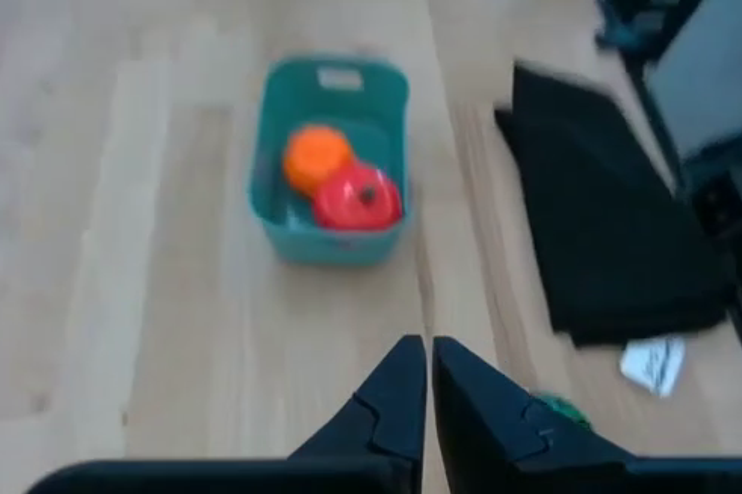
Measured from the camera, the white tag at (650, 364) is 33 centimeters away.
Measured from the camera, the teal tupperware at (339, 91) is 37 centimeters away.
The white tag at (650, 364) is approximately 4 centimeters in width.
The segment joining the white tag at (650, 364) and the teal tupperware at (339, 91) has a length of 30 centimeters.
